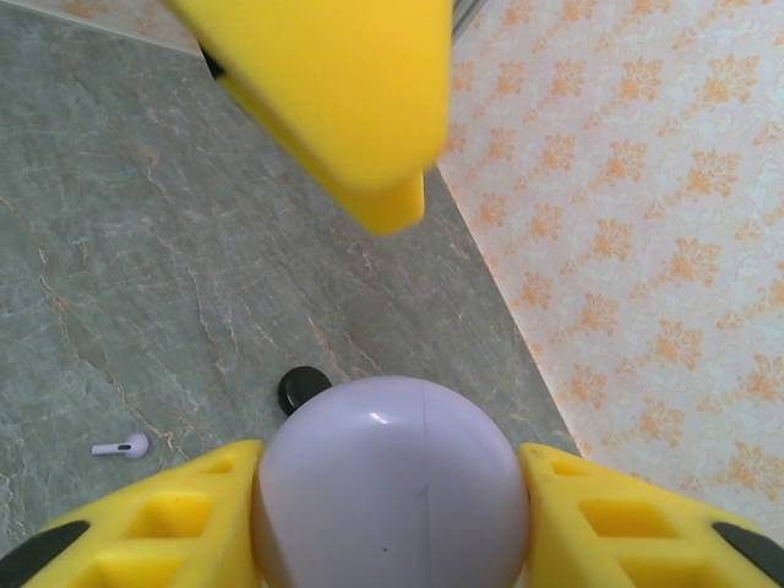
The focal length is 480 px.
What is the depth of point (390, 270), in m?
0.572
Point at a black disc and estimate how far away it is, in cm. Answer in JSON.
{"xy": [303, 382], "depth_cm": 40.4}
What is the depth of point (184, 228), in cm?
44.1
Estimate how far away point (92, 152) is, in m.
0.429
